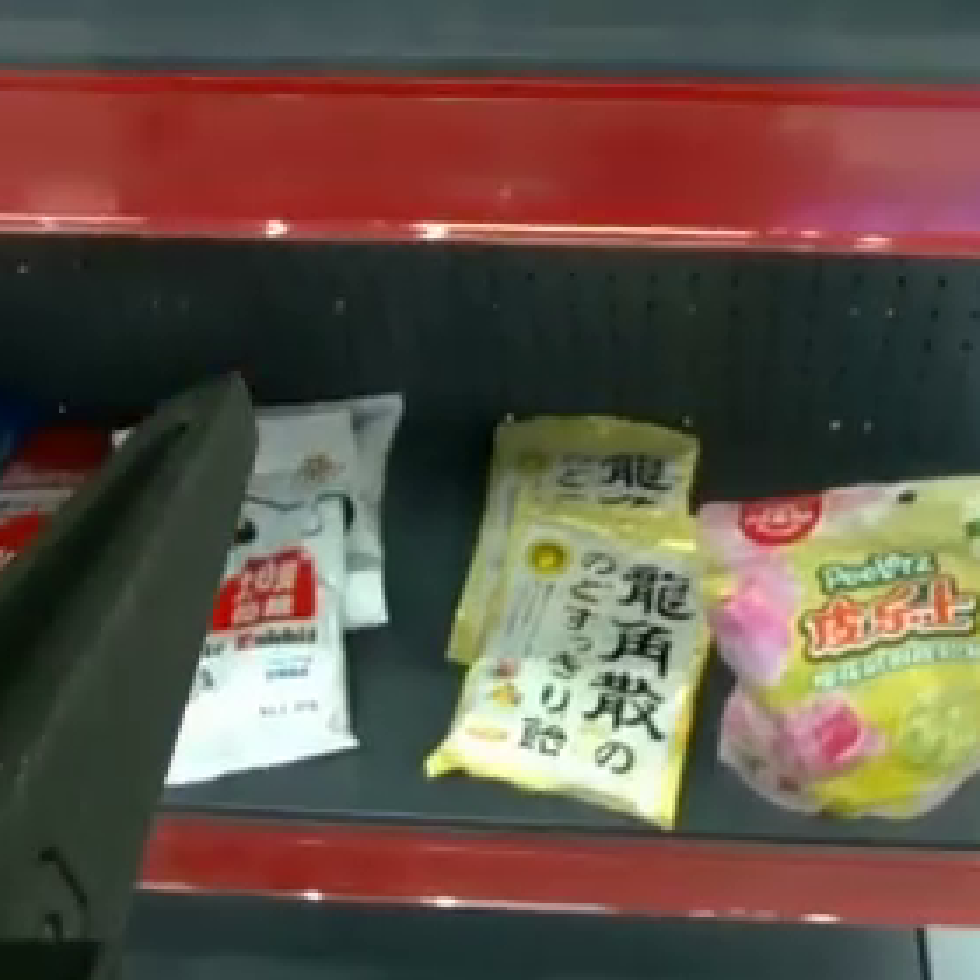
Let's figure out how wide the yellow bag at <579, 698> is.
About 12.2 centimetres.
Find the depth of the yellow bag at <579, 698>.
About 61.8 centimetres.
